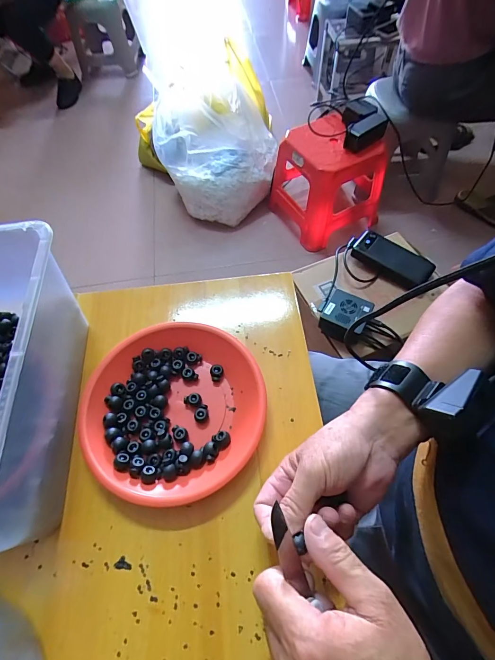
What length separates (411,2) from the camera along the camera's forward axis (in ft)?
3.25

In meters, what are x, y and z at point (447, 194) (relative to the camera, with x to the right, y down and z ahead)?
(0.675, -0.458, 1.145)

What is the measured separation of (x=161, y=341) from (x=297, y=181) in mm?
912

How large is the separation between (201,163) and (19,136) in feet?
3.09

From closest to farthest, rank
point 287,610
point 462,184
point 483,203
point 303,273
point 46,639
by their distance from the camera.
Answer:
point 287,610, point 46,639, point 303,273, point 483,203, point 462,184

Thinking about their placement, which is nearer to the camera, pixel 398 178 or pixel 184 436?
pixel 184 436

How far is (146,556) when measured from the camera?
319 millimetres

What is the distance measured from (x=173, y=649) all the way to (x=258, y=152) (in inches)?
43.80

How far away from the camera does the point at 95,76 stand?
55.30 inches

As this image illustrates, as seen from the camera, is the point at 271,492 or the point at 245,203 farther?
the point at 245,203

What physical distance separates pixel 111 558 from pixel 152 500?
0.07 m

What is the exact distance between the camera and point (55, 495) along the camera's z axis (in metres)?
0.34

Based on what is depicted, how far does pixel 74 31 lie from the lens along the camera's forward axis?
142.0cm

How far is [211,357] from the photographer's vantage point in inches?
16.07

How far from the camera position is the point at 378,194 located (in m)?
1.05

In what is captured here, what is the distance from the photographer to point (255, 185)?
105.6 cm

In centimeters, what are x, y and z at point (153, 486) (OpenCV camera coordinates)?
(-9.2, 15.3, 33.3)

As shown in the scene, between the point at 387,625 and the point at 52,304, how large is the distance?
1.330 feet

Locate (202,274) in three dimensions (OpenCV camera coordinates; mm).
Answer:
(-138, -170, 1046)

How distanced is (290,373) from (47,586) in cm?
31.0

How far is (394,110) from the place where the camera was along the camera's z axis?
856 mm

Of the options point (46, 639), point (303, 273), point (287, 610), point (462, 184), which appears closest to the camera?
point (287, 610)
